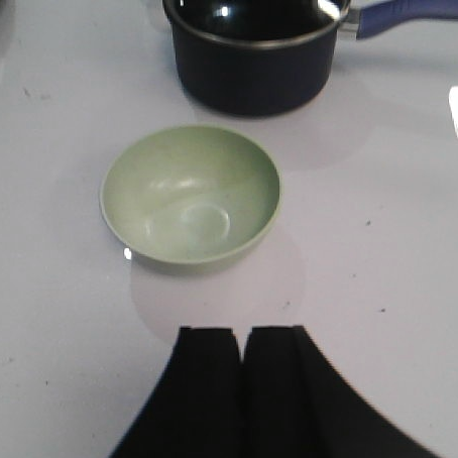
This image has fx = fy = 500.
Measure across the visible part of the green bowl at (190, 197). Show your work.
Actual size ≈ 13.5 cm
Edge pixels: (100, 195), (279, 195)
Size in pixels = 279 − 100 = 179 px
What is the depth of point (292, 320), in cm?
36.8
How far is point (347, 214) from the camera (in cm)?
42.3
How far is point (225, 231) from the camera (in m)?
0.415
